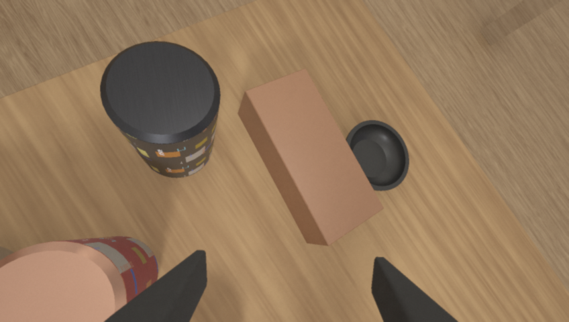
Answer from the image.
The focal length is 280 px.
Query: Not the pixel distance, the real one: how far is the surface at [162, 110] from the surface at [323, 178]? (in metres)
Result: 0.147m.
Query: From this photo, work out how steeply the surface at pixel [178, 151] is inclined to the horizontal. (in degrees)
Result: 90 deg.
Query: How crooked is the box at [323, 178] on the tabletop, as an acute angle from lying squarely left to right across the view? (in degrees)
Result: 60 deg.
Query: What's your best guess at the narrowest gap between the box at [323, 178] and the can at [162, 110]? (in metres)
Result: 0.036m.
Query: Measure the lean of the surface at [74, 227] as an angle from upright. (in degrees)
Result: 90 deg.
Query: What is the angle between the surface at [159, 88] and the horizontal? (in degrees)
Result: 0 deg.
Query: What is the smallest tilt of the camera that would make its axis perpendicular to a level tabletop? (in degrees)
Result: 21 deg.
